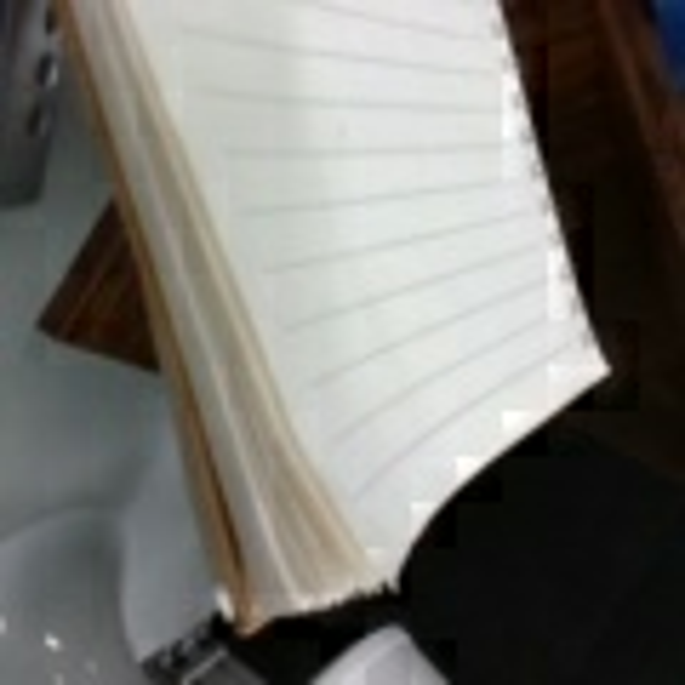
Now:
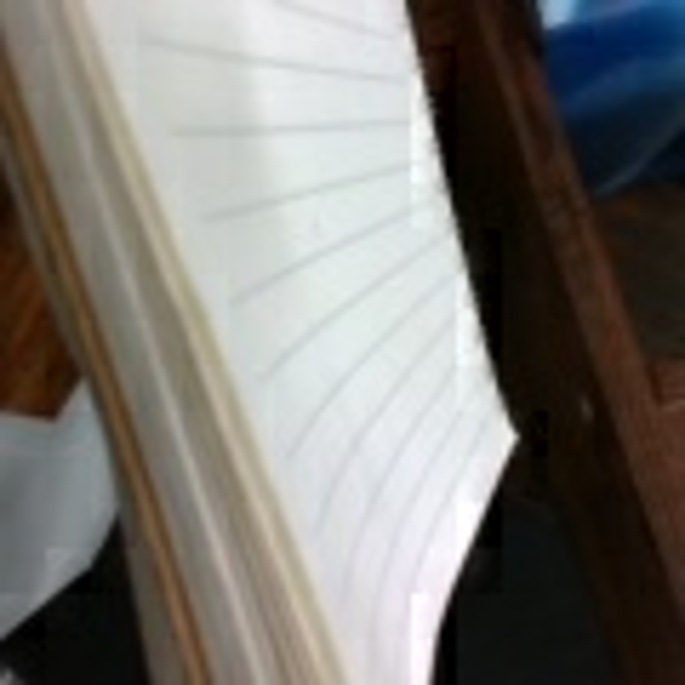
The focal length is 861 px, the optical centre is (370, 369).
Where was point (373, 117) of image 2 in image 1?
[432, 64]
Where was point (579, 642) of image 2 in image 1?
out of view
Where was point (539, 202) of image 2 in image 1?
[653, 159]
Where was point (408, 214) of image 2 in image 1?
[472, 150]
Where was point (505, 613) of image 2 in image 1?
out of view
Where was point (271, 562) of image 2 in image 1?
[239, 336]
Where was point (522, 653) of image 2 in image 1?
out of view
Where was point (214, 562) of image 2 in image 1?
[201, 337]
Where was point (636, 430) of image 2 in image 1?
out of view
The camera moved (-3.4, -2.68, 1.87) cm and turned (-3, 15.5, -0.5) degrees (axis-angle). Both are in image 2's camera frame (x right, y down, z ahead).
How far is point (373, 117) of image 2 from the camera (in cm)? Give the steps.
Same point in image 1: (432, 64)
Lens distortion: small
With the camera's turn undone = (432, 64) rotated by (3, -15.5, 0.5) degrees = (198, 6)
Shift in x = 198 - 373 = -175 px
Pixels from centre = 198 - 370 = -172 px
Depth = (focal length * move right - pixels from centre * move ahead) / shift = (861 * (-3.4) - (-172) * 1.87) / (-175) = (-2927.4 - (-321.64)) / (-175) = -2605.76 / (-175) = 14.9 cm
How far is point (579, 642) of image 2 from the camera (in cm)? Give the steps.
Same point in image 1: out of view, so can't triangulate
Estimated depth ~ 65.1 cm
